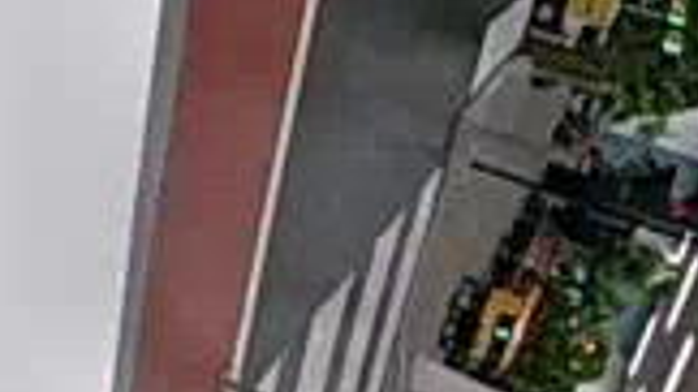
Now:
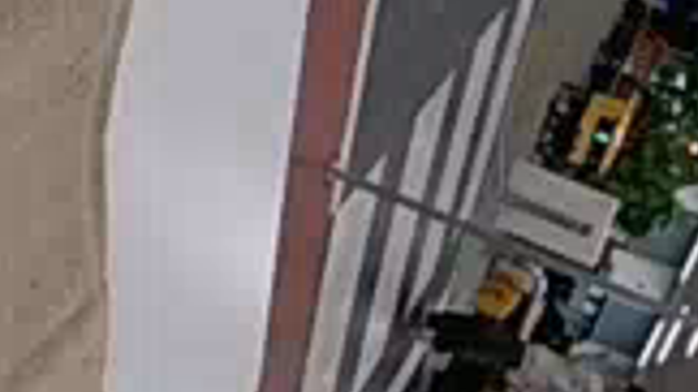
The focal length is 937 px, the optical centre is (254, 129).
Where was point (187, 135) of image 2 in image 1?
out of view
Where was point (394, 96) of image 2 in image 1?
[291, 297]
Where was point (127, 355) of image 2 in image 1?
out of view
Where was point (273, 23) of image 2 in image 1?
out of view
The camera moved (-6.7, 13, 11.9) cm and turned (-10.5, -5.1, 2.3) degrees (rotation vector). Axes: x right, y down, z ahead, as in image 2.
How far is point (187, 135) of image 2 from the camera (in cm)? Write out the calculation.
In image 1: out of view, so can't triangulate
Depth by eye ≈ 48.3 cm
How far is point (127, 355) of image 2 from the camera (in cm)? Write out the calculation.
In image 1: out of view, so can't triangulate
Depth by eye ≈ 51.6 cm
